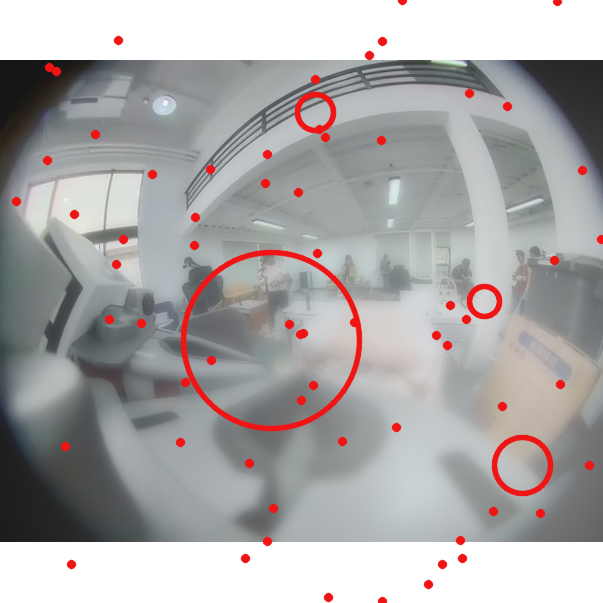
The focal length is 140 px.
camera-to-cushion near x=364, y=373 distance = 0.5 m
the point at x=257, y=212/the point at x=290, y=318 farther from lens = the point at x=257, y=212
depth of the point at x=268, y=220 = 3.4 m
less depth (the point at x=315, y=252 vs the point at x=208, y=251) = the point at x=208, y=251
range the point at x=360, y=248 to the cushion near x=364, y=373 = 5.6 m
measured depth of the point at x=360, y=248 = 5.2 m
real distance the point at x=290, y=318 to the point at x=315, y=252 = 4.4 m
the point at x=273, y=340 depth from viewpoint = 2.0 m
